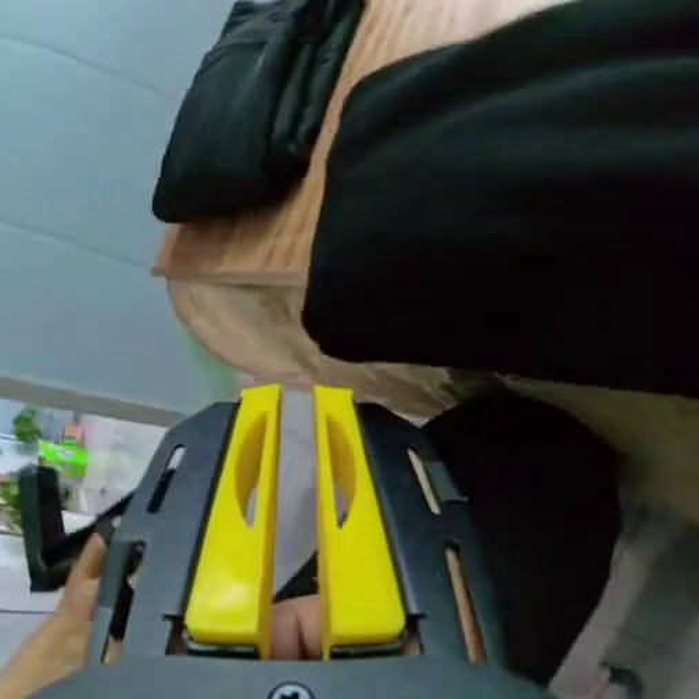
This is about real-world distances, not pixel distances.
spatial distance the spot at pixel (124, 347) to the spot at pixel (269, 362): 0.89 m
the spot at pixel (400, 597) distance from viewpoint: 0.06 m
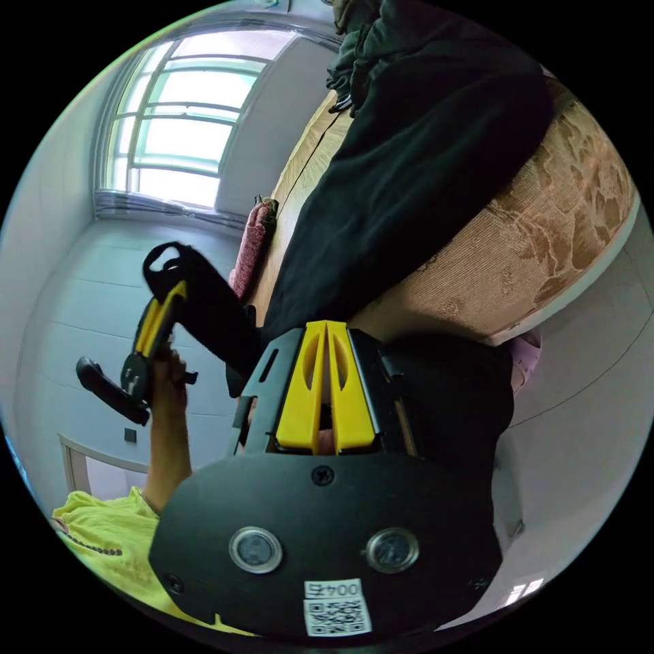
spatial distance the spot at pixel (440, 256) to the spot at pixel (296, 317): 0.17 m
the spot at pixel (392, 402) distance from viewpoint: 0.07 m
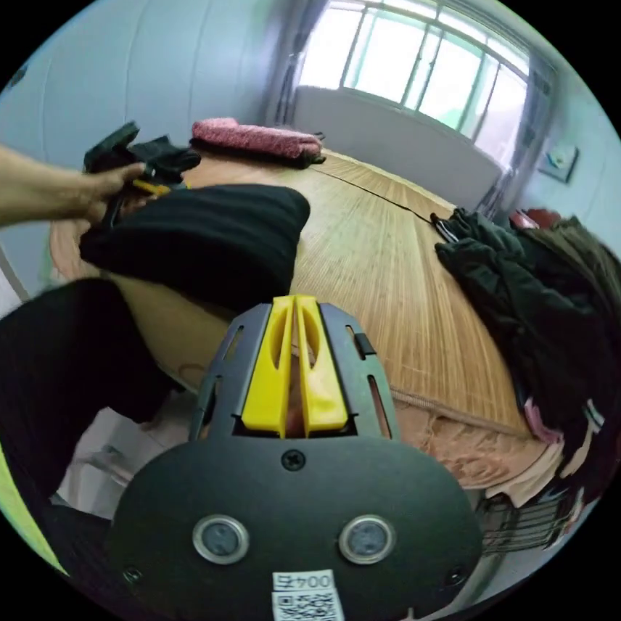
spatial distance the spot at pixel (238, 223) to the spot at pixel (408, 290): 0.28 m
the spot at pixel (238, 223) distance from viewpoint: 0.21 m
